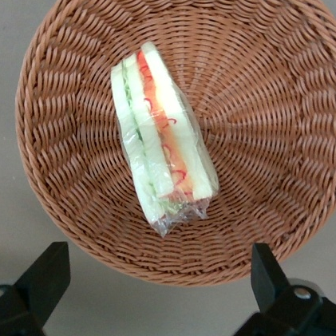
Which direction, up or down in its own view, must the hand go to point right at the basket at (303, 97)?
Up.
Approach-axis distance from fingertips to the basket at (303, 97), please.
0.140 meters.
Looking down from my wrist, is the basket at (303, 97) off to my left?
No.
